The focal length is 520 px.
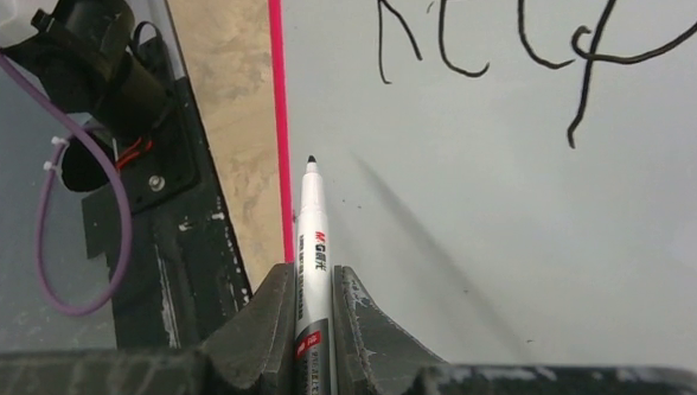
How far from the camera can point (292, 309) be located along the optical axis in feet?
0.336

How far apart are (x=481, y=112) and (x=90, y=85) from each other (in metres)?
0.319

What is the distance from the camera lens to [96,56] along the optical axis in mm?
365

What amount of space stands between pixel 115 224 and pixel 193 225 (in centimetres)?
7.8

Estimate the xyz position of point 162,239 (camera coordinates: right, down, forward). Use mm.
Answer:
(-152, 34, 412)

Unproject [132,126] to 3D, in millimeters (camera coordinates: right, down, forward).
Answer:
(-190, -62, 440)

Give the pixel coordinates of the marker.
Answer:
[312,218]

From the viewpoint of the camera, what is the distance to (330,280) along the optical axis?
0.125 meters

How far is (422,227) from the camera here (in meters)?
0.220

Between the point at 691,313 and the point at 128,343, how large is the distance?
0.351 metres

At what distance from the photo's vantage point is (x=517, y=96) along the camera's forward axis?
0.568 ft

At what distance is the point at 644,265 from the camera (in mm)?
169

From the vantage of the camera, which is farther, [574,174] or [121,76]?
[121,76]

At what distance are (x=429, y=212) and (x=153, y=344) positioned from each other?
0.255 meters

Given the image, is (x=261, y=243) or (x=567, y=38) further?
(x=261, y=243)

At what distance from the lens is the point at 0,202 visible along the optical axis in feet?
1.619

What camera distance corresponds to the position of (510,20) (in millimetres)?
165

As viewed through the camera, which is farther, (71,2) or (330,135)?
(71,2)
